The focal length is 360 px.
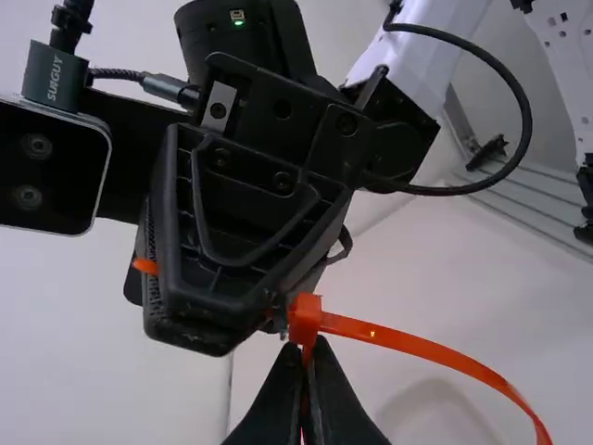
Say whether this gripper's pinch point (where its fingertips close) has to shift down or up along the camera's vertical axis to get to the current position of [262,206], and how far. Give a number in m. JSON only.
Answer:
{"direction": "up", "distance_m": 0.041}

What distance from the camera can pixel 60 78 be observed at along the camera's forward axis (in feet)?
0.401

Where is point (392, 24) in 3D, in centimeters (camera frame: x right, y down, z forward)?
(6.0, -13.9, 24.7)

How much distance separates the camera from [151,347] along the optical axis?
2.209 ft

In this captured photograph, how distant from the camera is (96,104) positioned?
134 mm

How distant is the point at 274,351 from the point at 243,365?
9.1cm

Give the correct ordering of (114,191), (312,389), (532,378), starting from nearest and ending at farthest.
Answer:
(312,389) → (114,191) → (532,378)

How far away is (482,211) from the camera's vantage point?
29.79 inches

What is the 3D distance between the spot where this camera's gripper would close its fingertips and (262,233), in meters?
0.042

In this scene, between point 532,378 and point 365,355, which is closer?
point 532,378

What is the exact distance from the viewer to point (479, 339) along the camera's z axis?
0.528 metres

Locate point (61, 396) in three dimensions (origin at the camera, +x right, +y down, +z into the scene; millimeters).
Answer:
(-321, 225, 474)

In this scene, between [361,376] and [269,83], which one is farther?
[361,376]

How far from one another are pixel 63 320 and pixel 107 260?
190mm

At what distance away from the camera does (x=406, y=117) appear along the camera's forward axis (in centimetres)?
23.4

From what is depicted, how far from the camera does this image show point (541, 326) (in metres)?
0.488

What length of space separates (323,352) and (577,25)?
0.382 m

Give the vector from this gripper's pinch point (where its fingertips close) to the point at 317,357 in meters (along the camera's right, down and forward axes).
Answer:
(0.002, -0.006, -0.016)

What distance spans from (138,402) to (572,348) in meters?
0.624

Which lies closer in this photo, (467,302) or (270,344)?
(467,302)

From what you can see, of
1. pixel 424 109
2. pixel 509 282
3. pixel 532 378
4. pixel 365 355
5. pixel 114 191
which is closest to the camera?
pixel 114 191

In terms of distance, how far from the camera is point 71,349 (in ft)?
1.732

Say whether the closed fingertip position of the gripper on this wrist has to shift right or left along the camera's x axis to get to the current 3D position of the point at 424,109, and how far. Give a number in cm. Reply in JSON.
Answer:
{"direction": "right", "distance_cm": 7.9}

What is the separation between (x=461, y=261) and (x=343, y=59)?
1.686ft

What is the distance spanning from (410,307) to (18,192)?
24.87 inches

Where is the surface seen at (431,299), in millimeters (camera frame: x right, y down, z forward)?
(227, 132, 647)

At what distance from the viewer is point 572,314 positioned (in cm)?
47.7
